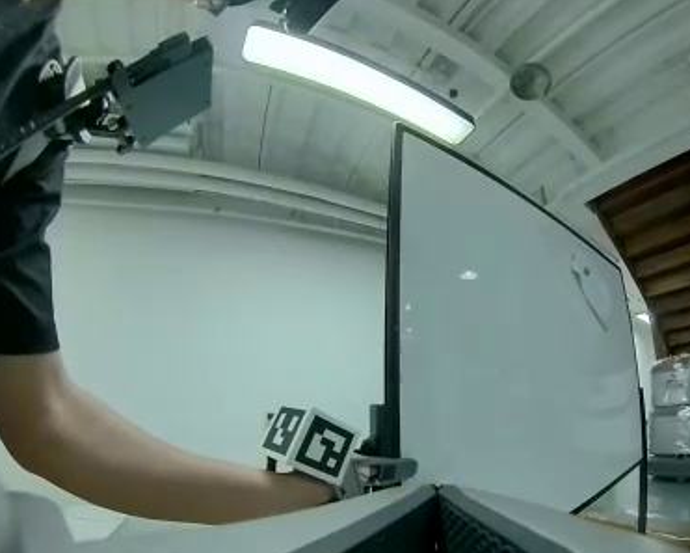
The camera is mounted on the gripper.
From the camera, how far is the point at (557, 118) (m)? Tell me briefly. Answer: Close to 1.29 m.
the depth at the point at (676, 222) (m)? Answer in a sentence. Answer: It's about 1.30 m away.
depth of the point at (629, 194)
In m, please. Tell me briefly. Answer: Somewhere near 1.47 m.
If you measured from the camera, would the point at (670, 365) or the point at (644, 529) be closer? Answer in a sentence. Answer: It looks like the point at (644, 529) is nearer.
